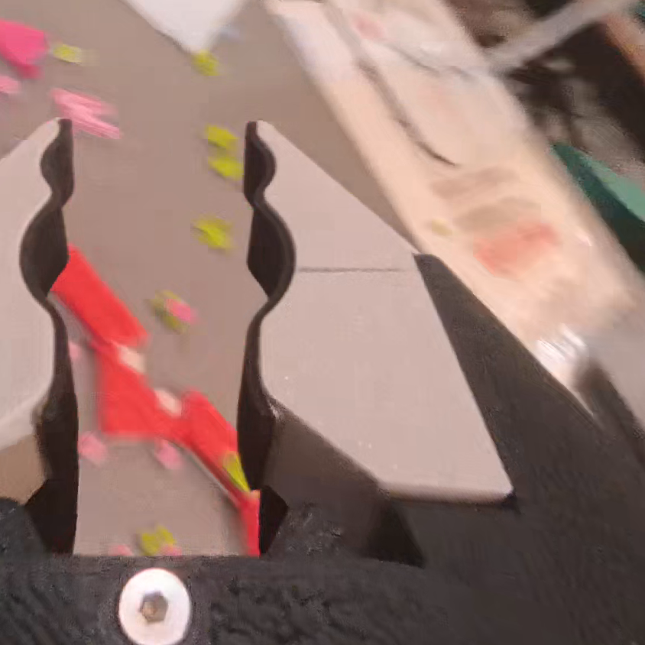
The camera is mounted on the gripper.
From the lens, pixel column 329, row 111 is about 15.0 inches away.
The estimated depth of pixel column 176, row 43 from the camera is 12.1 inches.
From where the picture was taken, pixel column 127, row 626 is about 2.2 inches away.
